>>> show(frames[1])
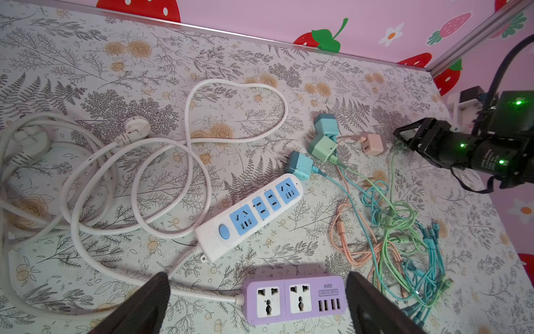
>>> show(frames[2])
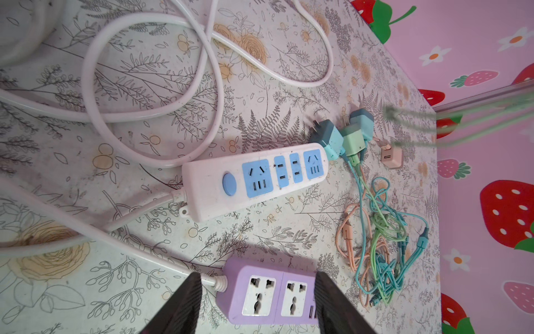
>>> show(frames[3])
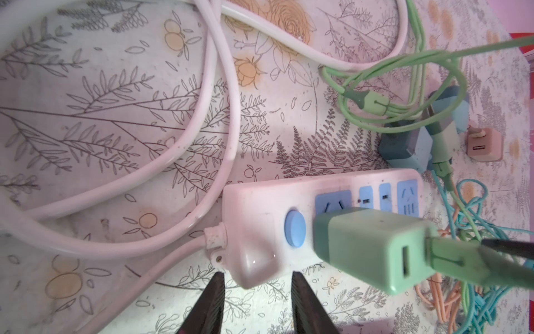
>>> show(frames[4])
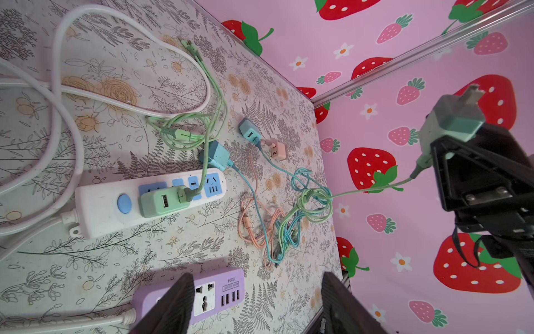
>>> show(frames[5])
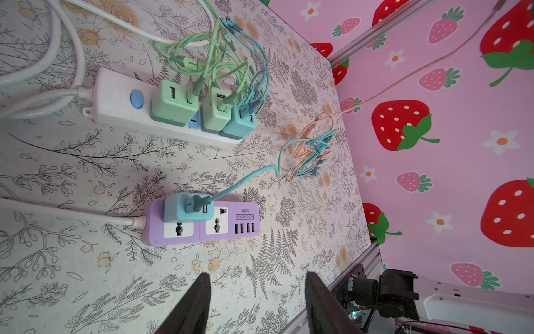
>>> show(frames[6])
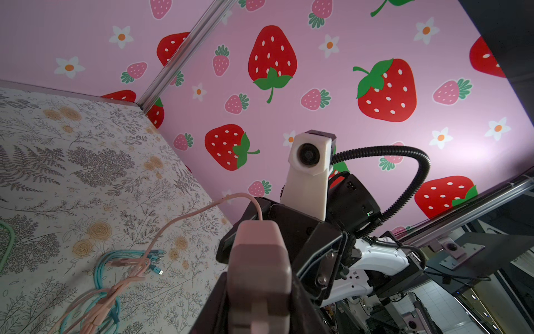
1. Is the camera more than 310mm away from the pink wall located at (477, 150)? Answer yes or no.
Yes.
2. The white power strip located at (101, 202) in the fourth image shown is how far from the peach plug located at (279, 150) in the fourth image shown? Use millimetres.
They're about 372mm apart.
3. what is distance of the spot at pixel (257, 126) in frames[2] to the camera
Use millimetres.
Depth: 232mm.
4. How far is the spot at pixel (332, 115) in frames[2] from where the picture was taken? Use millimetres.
Estimated at 318mm.
